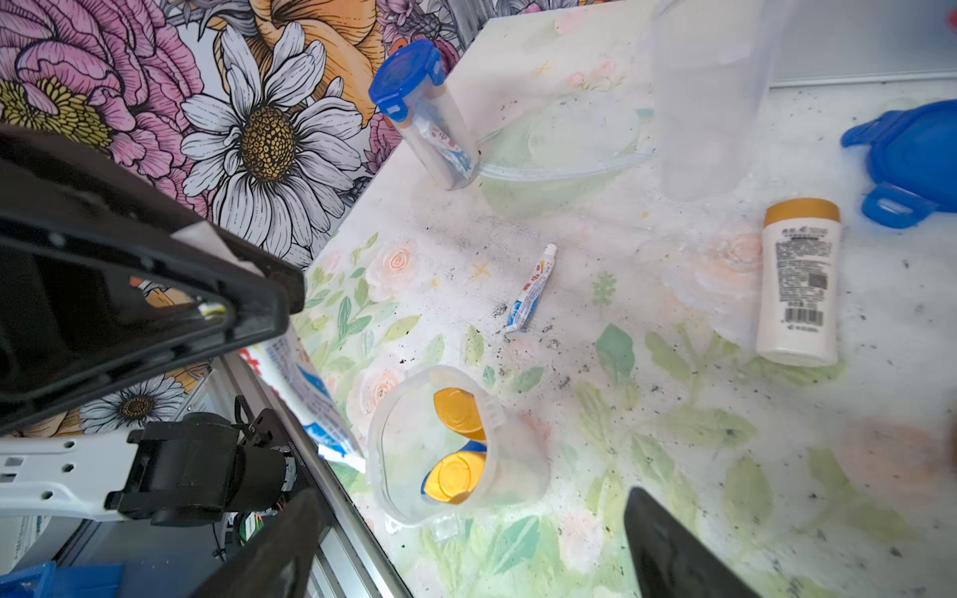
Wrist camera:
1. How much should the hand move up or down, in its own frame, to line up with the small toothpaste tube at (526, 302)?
down by 5.2 centimetres
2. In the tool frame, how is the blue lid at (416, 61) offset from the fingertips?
left by 5.9 centimetres, up by 15.1 centimetres and forward by 36.5 centimetres
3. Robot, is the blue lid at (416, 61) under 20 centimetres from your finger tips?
no
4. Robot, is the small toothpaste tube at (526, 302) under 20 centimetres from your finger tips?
no
